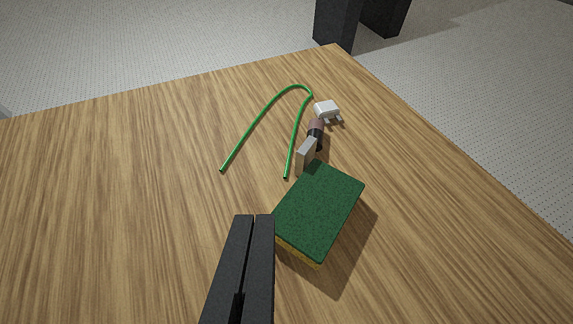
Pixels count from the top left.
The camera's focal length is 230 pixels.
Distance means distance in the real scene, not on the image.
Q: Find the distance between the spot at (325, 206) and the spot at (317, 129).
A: 13.1 cm
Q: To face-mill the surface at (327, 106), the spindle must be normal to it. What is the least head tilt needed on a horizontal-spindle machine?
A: 90 deg
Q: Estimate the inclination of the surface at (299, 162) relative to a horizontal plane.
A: 90 deg
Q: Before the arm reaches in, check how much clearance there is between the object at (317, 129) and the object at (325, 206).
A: 3.4 cm
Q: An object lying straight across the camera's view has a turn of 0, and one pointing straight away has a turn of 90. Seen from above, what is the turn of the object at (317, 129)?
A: 81 deg
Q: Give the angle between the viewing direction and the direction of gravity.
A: 37 deg
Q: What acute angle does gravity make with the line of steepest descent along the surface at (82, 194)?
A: 90 deg
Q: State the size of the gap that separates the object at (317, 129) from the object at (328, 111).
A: 0.6 cm
